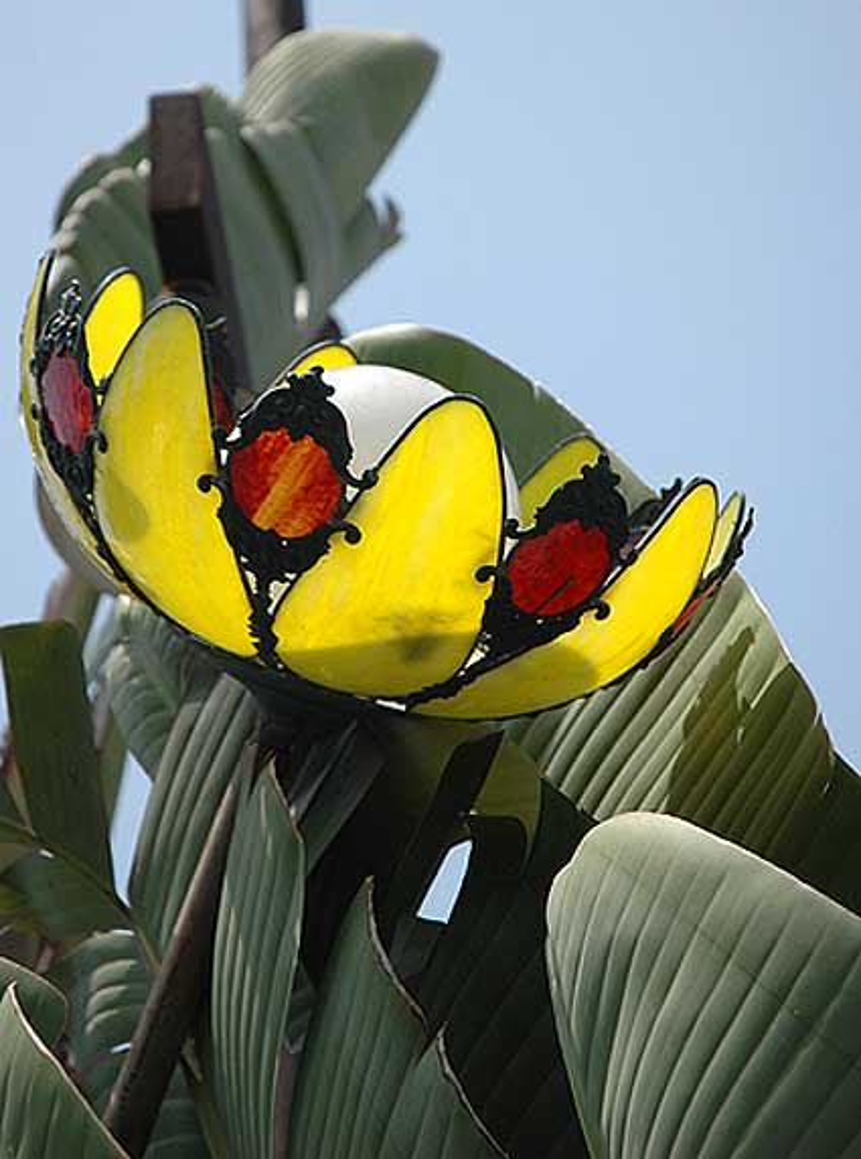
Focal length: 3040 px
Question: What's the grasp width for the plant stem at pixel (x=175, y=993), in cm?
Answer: I'd put it at 3.1 centimetres.

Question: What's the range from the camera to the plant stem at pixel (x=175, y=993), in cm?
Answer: It's about 198.6 centimetres away.

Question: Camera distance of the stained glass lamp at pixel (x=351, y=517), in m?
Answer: Around 1.830 metres.

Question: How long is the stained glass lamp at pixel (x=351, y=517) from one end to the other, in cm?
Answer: It measures roughly 42.9 centimetres.

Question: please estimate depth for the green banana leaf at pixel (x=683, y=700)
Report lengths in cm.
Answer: Looks like 209.8 centimetres.

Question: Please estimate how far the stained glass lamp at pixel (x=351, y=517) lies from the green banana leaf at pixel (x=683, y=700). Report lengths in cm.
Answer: That's roughly 36.8 centimetres.

